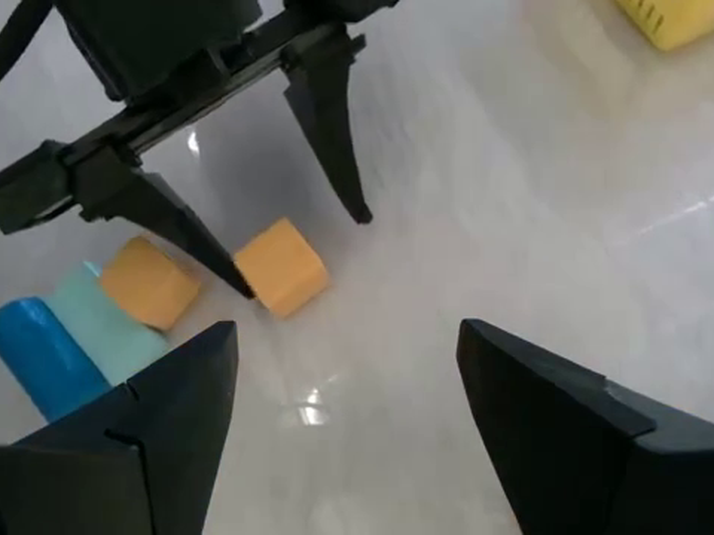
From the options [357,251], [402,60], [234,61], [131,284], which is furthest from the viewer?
[402,60]

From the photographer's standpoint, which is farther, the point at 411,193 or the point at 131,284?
the point at 411,193

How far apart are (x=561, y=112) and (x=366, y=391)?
16.6 cm

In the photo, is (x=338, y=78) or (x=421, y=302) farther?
(x=421, y=302)

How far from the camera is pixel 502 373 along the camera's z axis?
9.3 cm

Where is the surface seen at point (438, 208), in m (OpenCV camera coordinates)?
(0.038, -0.028, 0.237)

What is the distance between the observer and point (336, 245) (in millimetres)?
236

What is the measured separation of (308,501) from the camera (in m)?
0.204

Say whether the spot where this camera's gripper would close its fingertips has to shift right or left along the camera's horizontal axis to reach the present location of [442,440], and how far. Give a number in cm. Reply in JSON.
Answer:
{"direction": "right", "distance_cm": 3.5}

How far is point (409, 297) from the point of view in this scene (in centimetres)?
22.6

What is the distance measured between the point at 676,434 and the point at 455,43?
0.245 metres

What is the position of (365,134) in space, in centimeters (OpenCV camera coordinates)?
(0.4, -6.9, 25.2)

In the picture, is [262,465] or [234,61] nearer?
[234,61]

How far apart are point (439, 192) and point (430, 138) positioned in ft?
0.099

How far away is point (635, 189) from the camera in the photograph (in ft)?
0.763

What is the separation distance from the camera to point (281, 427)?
0.699 ft

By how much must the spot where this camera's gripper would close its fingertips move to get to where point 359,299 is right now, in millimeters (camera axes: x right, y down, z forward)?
(0, -3, 117)

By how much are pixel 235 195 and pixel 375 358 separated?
0.360ft

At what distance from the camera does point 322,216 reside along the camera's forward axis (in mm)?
241

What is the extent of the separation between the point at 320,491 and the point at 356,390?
0.146 ft

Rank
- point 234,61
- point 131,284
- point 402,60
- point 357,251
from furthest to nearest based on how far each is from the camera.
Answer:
point 402,60
point 357,251
point 131,284
point 234,61

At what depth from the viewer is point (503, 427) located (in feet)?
0.303

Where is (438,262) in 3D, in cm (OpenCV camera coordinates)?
(3.7, -0.3, 23.0)

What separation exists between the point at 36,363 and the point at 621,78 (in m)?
0.308

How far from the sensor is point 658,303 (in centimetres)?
21.7

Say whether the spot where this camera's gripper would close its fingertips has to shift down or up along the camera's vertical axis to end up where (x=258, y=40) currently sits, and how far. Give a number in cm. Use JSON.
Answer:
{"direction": "up", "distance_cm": 10.3}

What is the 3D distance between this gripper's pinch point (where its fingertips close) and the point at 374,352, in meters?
0.112
